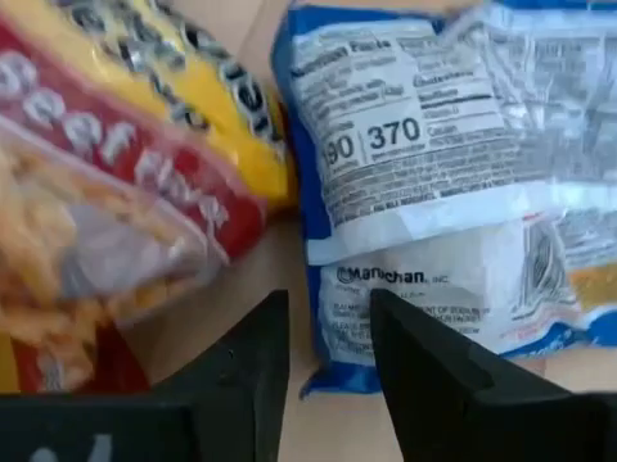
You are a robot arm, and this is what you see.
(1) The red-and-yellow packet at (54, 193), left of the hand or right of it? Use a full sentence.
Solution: The red-and-yellow packet at (54, 193) lies to the gripper's left.
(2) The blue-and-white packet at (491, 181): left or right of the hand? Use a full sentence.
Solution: For alignment with the blue-and-white packet at (491, 181), the direction of travel is right.
